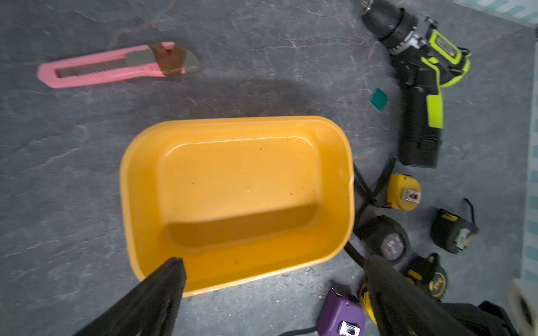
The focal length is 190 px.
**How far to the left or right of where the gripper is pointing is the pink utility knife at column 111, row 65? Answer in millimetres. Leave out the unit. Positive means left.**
177

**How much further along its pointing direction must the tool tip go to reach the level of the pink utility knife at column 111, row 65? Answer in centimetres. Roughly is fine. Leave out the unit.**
17

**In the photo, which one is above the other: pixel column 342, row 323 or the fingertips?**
the fingertips

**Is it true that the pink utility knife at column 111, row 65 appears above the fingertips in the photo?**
yes

